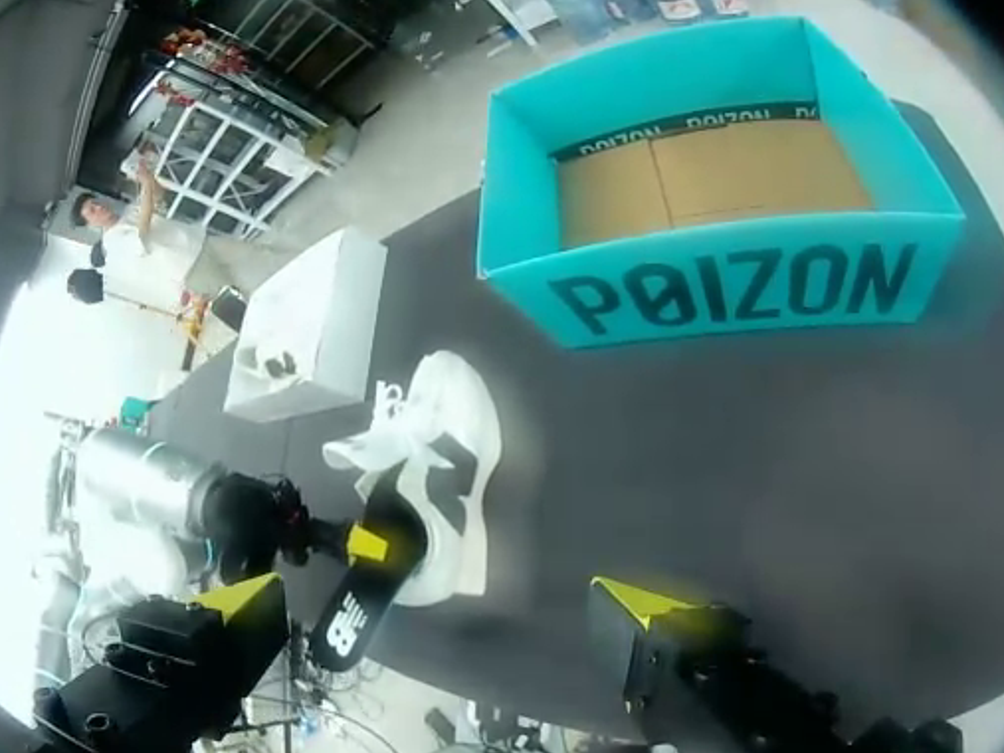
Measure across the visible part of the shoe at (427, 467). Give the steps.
True span: about 22.4 cm
Edges: (395, 402), (486, 584)
Apparent span = sqrt((486 - 395)^2 + (584 - 402)^2) = 203 px
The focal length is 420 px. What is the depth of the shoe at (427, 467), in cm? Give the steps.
Distance = focal length * true span / apparent span = 420 * 22.4 / 203 = 46.3 cm
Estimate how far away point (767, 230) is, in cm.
17.8
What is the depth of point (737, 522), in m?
0.283
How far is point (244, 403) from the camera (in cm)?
72.9
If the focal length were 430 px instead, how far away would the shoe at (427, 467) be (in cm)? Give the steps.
Distance = focal length * true span / apparent span = 430 * 22.4 / 203 = 47.4 cm
